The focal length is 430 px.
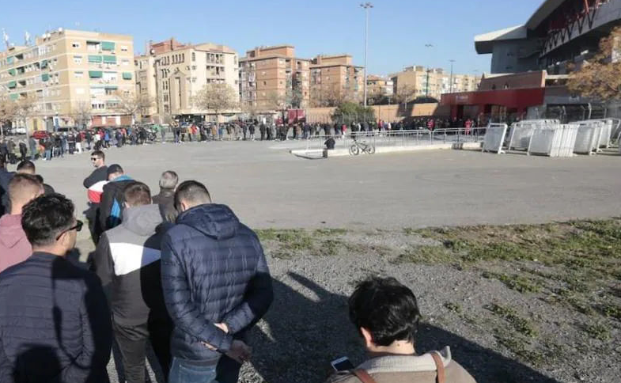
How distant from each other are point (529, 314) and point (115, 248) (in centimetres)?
454

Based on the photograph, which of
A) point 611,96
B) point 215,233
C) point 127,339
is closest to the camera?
point 215,233

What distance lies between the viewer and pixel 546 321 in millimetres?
5030

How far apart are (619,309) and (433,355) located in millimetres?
5010

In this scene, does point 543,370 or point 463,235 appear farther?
point 463,235

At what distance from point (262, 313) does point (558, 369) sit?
3.05 meters

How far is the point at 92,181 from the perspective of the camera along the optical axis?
5.58 m

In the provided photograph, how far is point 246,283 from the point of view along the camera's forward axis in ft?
7.78

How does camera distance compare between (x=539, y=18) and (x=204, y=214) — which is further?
(x=539, y=18)

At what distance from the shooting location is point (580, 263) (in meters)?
6.93

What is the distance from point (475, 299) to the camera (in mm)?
5528

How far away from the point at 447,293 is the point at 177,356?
13.6ft

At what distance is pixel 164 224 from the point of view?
281 centimetres

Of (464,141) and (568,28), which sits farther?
(568,28)

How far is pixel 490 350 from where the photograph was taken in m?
4.38

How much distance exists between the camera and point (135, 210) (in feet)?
8.94

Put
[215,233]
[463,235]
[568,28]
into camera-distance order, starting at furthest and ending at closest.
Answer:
[568,28]
[463,235]
[215,233]

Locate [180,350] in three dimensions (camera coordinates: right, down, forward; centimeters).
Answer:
(-71, 86, 226)

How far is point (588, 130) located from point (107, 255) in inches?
930

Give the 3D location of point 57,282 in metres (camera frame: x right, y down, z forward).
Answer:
(-1.12, 0.41, 1.76)

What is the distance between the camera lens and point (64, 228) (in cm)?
184

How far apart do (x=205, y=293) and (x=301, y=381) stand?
1.90 meters

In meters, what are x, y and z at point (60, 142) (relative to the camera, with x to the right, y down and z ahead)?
(-15.79, -3.05, 24.99)
